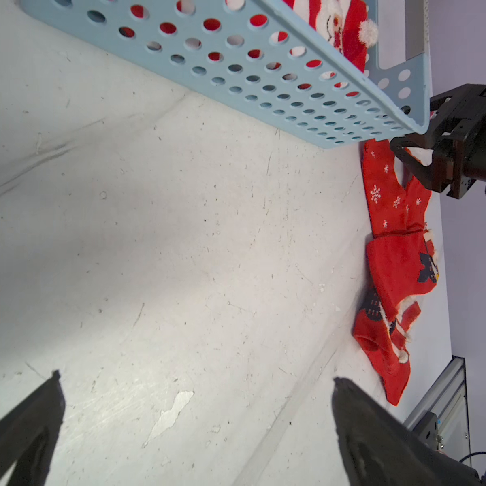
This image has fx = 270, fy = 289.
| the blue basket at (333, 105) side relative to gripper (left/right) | Right. |
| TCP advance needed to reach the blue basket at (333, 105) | 14.3 cm. |
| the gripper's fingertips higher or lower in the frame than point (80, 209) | Lower. |
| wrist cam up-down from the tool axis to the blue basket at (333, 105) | Up: 8.0 cm. |
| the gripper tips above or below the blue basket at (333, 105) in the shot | Below. |
